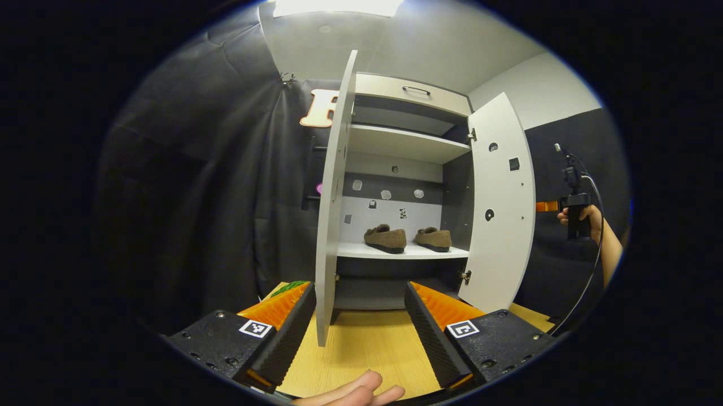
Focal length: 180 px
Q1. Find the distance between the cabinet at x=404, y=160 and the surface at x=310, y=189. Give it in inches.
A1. ~18.3 inches

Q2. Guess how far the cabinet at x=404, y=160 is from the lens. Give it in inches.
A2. ~30.9 inches

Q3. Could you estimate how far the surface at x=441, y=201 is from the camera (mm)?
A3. ~791 millimeters

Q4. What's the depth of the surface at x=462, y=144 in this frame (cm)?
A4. ~56.1 centimeters

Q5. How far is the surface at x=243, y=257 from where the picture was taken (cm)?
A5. ~61.8 centimeters

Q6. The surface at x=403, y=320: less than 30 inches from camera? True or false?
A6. True

